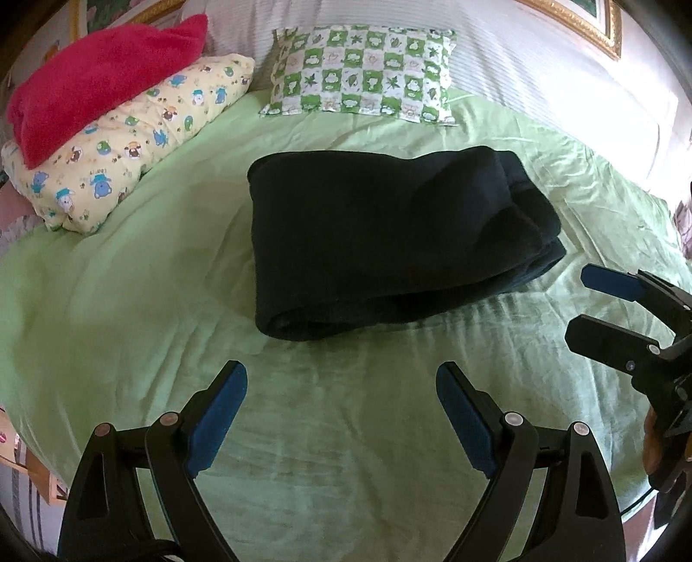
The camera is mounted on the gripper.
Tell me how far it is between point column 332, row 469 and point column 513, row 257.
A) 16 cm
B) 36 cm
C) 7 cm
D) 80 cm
A) 16 cm
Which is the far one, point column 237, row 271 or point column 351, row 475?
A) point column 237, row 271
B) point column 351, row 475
A) point column 237, row 271
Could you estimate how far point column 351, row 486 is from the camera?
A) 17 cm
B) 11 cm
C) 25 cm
B) 11 cm
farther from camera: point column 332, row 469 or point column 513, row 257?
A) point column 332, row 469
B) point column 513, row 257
B) point column 513, row 257
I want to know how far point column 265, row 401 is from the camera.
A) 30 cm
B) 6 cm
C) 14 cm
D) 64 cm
C) 14 cm
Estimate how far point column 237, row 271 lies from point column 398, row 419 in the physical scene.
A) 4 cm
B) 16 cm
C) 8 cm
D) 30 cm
B) 16 cm
